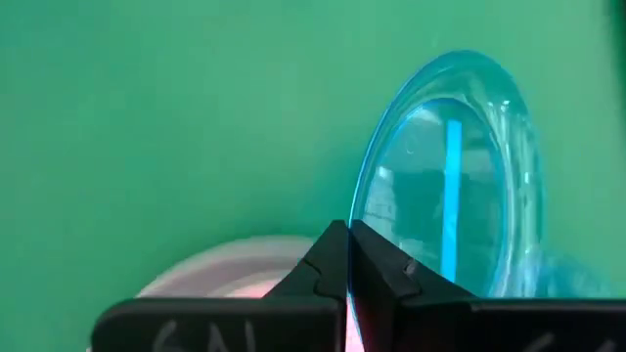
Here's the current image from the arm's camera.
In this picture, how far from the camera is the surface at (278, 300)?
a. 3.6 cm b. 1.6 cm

a

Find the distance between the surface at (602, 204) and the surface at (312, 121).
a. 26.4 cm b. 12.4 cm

a

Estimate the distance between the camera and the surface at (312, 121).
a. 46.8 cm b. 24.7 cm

b

